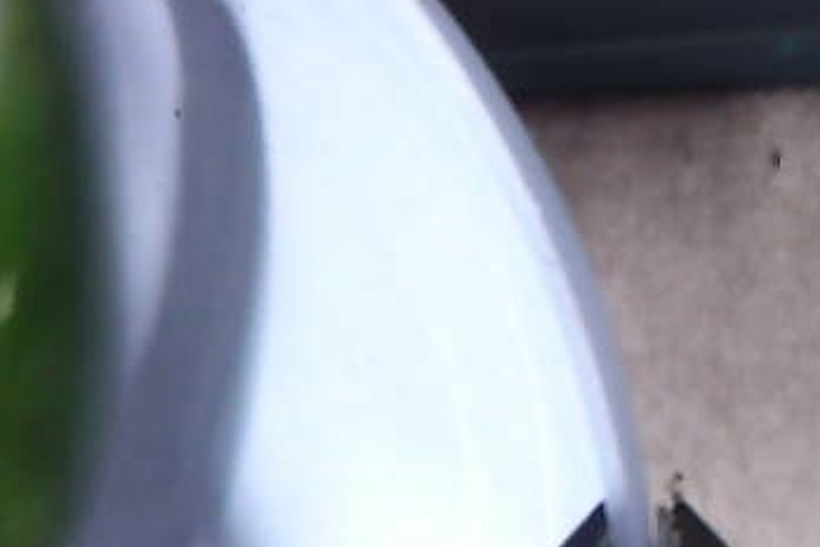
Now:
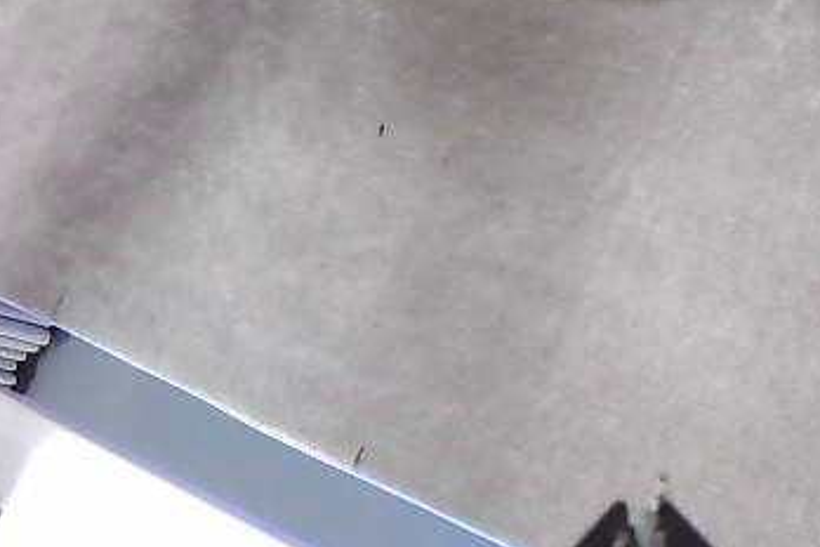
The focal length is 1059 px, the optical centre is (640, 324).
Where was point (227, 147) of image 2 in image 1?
out of view
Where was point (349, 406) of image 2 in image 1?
out of view
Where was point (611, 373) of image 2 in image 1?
out of view
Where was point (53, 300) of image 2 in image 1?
out of view
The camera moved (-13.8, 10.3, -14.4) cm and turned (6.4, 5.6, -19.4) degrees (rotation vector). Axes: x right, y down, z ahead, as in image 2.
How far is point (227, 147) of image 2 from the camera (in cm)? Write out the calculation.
Match in image 1: out of view, so can't triangulate
Estimated depth ≈ 55.5 cm
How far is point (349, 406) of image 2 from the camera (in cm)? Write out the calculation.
Match in image 1: out of view, so can't triangulate
Estimated depth ≈ 48.4 cm
